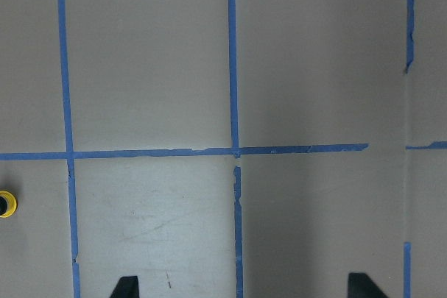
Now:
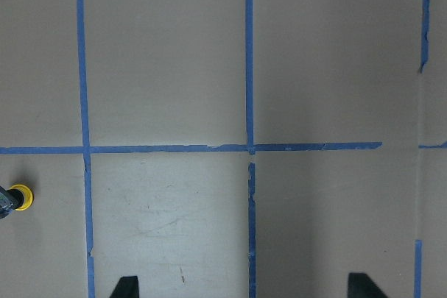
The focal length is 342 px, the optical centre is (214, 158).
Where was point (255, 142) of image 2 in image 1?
[240, 145]
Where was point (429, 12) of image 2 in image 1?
[414, 12]
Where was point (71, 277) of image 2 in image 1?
[57, 284]
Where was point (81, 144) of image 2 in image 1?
[64, 150]
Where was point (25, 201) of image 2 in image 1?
[8, 208]
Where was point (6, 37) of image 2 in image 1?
out of view
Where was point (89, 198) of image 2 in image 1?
[73, 204]
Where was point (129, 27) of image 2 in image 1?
[112, 31]
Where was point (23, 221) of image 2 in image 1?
[8, 228]
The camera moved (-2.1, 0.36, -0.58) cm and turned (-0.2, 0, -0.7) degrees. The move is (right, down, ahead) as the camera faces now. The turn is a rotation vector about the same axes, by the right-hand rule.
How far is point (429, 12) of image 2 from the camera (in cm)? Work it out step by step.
Match in image 1: (414, 12)
Lens distortion: small
Without the rotation = (414, 12) rotated by (0.2, 0, 0.7) degrees = (416, 13)
Disparity in x = 416 - 429 = -13 px
Pixels from centre = 416 - 214 = 202 px
Depth = (focal length · move right - pixels from centre · move ahead) / disparity = (342 · (-2.1) - 202 · (-0.58)) / (-13) = (-718.2 - (-117.16)) / (-13) = -601.04 / (-13) = 46.2 cm
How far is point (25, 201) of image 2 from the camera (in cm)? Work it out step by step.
Match in image 1: (8, 208)
Lens distortion: small
Without the rotation = (8, 208) rotated by (0.2, 0, 0.7) degrees = (8, 204)
Disparity in x = 8 - 25 = -17 px
Pixels from centre = 8 - 214 = -206 px
Depth = (focal length · move right - pixels from centre · move ahead) / disparity = (342 · (-2.1) - (-206) · (-0.58)) / (-17) = (-718.2 - 119.48) / (-17) = -837.68 / (-17) = 49.3 cm
